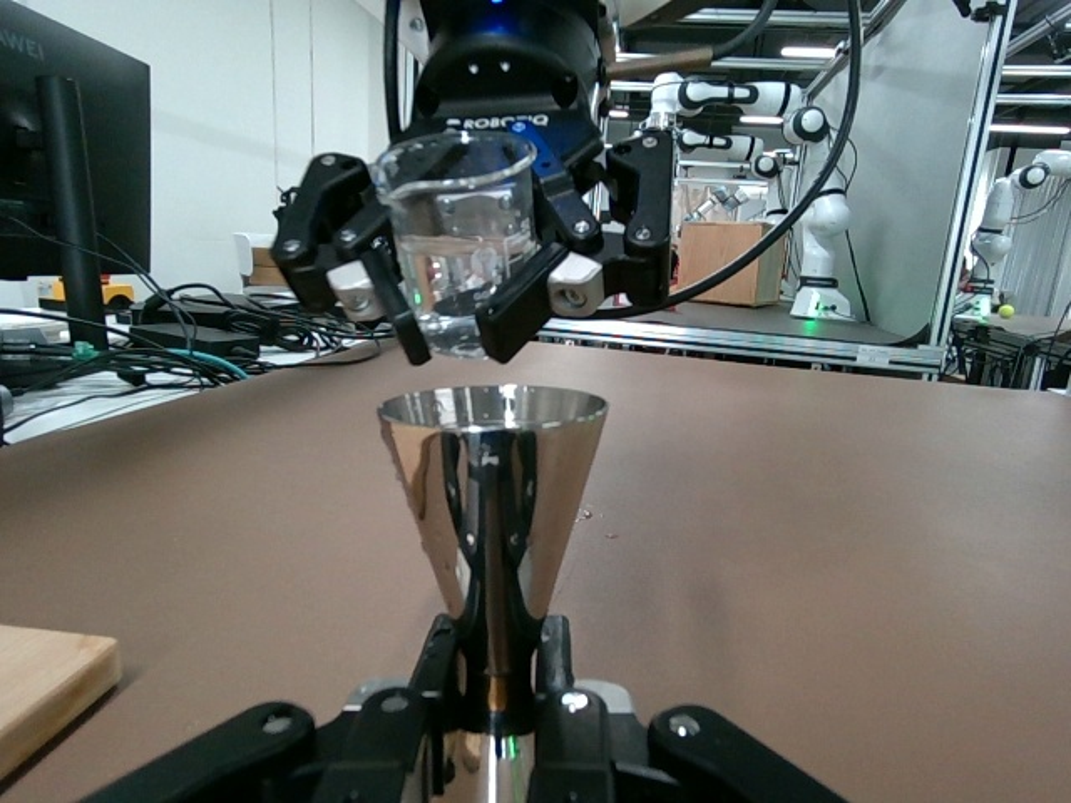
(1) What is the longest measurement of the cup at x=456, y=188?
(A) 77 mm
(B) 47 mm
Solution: A
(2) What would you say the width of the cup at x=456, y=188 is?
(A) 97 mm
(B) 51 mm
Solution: B
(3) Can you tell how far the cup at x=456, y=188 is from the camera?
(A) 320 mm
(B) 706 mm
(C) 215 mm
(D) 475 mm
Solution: C
